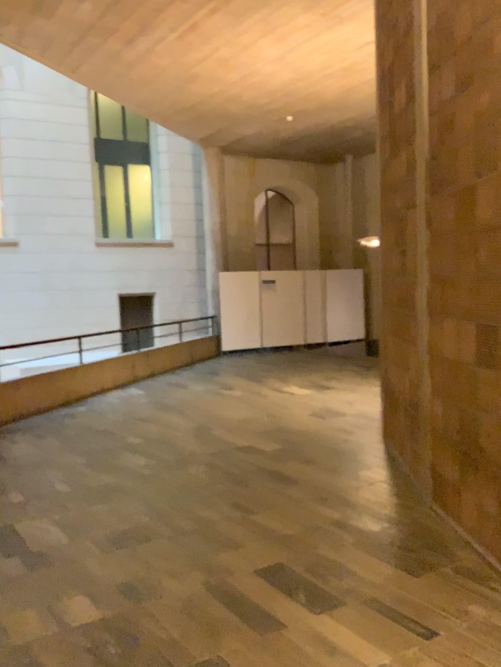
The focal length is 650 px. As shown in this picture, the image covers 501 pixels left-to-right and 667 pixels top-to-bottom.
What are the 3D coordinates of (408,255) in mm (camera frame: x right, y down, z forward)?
(1126, -556, 4586)

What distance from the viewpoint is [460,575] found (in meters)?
3.32

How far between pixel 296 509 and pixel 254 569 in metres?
0.95

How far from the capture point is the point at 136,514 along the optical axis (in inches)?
175

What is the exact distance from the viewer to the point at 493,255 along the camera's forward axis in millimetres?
3232

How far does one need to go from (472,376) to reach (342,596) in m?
1.38

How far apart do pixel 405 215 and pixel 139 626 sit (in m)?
3.15

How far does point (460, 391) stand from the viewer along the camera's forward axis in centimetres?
375

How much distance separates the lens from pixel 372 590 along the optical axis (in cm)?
322

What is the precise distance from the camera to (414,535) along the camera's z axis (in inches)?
153

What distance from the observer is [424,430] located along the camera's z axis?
14.6 ft

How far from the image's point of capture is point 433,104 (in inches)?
160

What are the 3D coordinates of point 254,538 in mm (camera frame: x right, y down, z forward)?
(26, 1260, 3937)

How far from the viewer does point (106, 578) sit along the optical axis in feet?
11.4

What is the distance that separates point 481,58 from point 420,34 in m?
1.03

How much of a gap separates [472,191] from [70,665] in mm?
2993

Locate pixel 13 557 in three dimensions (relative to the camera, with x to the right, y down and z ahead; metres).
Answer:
(-1.40, 1.32, 3.82)
